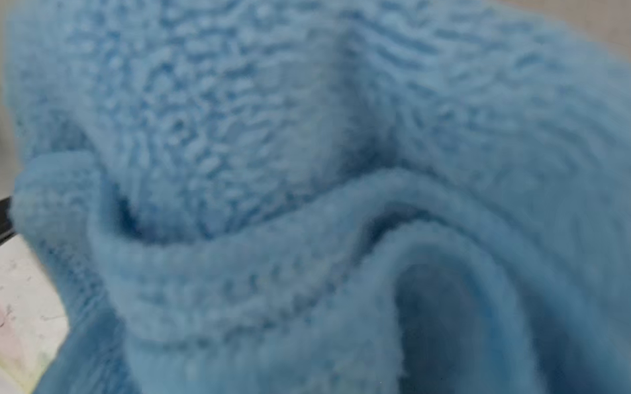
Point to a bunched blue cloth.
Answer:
(343,193)

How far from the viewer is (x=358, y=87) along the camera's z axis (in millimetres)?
61

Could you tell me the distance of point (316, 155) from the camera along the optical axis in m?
0.061

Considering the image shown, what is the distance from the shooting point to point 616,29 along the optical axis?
86mm

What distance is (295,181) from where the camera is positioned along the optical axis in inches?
2.37

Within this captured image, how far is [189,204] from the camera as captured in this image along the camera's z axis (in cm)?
5.9

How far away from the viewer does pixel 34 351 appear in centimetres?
27.2

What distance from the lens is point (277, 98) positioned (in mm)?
56

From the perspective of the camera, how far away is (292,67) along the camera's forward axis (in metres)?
0.055
